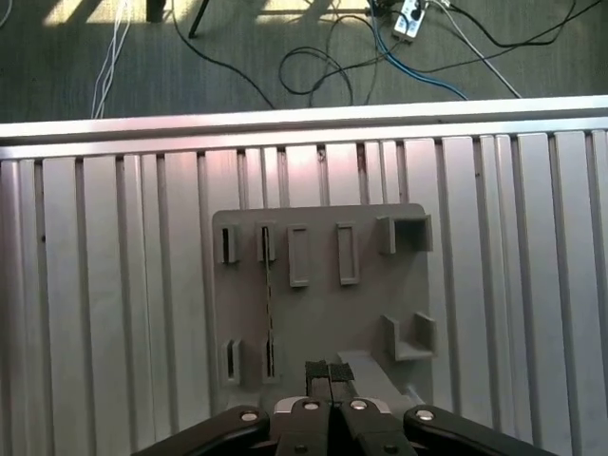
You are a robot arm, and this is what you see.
depth at the point at (405, 243) ... 0.37 meters.
closer one (the point at (197, 141), the point at (282, 81)) ... The point at (197, 141).
camera depth of the point at (146, 313) ... 0.36 meters.
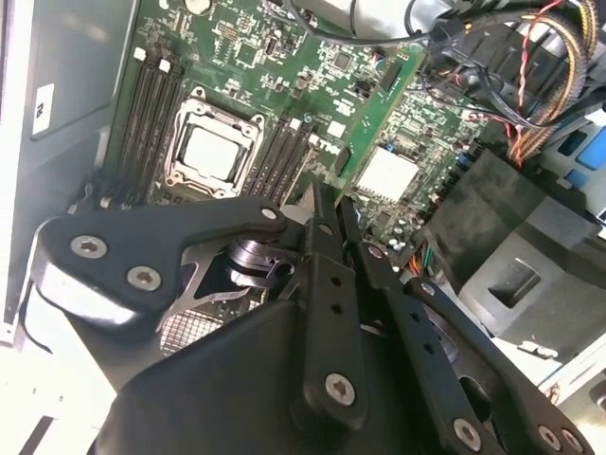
depth at the point at (119, 194) ... 0.37 meters.
closer one (the point at (448, 156), the point at (330, 419)) ... The point at (330, 419).
camera depth of the point at (424, 90) ... 0.32 meters.
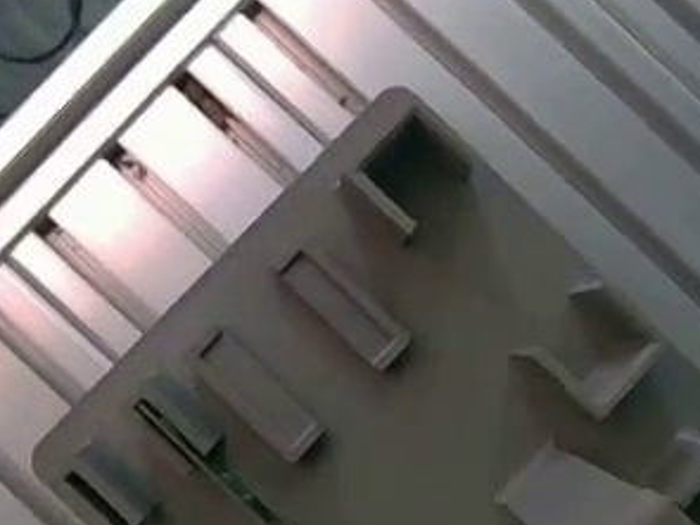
depth at the point at (314, 409) ... 0.36 meters.
camera depth of the point at (255, 359) ... 0.36 meters.
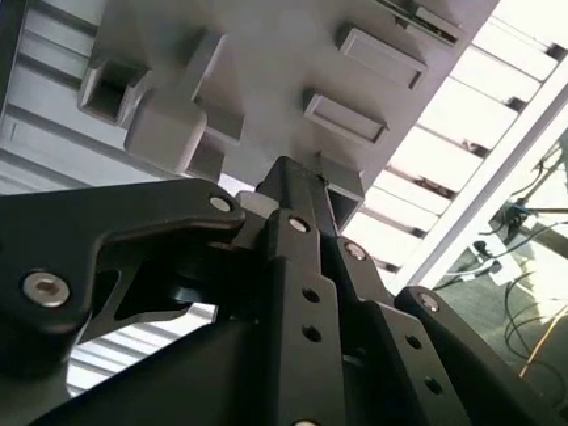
depth at the point at (352, 198) ... 0.35 meters.
camera depth of the point at (487, 307) ... 1.53 meters.
